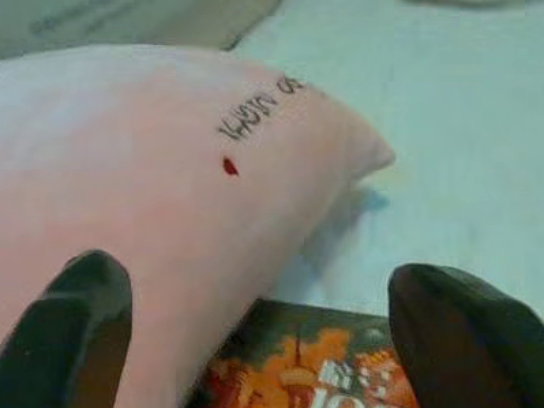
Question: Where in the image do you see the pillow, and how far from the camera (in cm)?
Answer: x=27, y=220, 19.6 cm

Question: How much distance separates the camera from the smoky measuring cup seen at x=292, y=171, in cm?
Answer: Not in this picture

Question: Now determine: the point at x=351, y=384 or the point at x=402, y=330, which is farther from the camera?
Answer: The point at x=351, y=384

